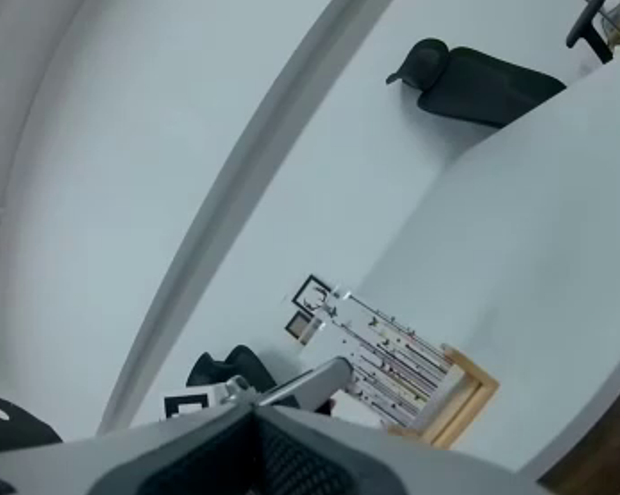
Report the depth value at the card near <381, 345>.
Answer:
Estimated at 255 mm.
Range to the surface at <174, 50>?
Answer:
The depth is 1006 mm.
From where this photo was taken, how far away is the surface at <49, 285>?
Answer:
That's 1243 mm.
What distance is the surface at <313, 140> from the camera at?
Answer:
1094 mm from the camera.
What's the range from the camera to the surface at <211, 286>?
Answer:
It's roughly 1196 mm from the lens.
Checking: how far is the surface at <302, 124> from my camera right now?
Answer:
Estimated at 1094 mm.
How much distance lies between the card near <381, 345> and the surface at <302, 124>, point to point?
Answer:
Straight line: 1041 mm.
